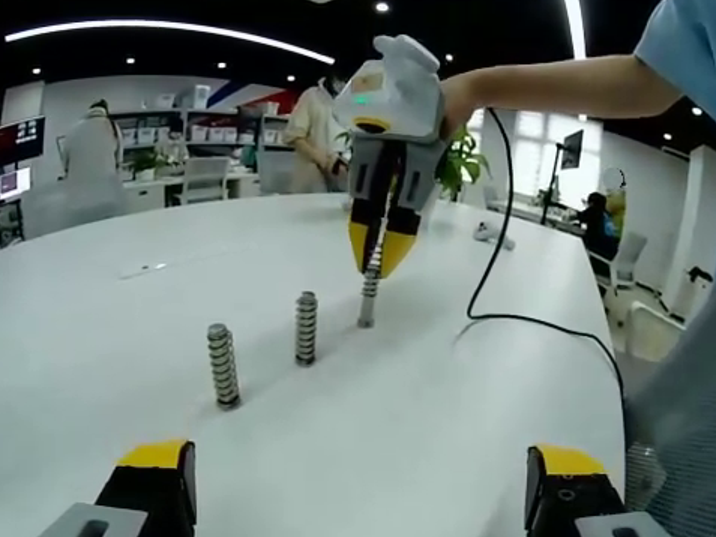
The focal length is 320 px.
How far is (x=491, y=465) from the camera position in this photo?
0.496 feet

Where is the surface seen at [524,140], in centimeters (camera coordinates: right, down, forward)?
(293.0, -238.5, 480.0)

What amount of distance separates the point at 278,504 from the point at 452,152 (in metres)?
0.814

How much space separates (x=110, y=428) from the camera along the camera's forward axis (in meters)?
0.137

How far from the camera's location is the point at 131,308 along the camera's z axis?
28.6 cm

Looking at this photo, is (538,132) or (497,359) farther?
(538,132)

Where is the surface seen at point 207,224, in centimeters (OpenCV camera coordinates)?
(-36.1, -11.4, 70.2)

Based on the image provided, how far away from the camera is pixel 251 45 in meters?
4.234

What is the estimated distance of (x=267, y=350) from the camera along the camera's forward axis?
0.251 meters

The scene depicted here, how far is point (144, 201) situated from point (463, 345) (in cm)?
285.4

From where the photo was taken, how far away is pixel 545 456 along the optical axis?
0.082 metres

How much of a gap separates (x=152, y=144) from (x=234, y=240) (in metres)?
5.179

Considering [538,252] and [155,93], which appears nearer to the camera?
[538,252]

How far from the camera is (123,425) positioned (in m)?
0.143

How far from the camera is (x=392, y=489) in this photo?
13.6 centimetres

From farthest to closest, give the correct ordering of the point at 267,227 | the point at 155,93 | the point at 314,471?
the point at 155,93 > the point at 267,227 > the point at 314,471

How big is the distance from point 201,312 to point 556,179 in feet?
9.934

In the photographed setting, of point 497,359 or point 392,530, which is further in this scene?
point 497,359

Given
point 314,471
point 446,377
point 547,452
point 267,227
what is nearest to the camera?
point 547,452

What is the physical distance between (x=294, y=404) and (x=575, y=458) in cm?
16.9

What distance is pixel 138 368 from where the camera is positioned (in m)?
0.199

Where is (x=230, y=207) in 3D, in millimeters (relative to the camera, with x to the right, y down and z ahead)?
(-413, -205, 963)

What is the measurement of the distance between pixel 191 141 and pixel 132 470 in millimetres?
5887
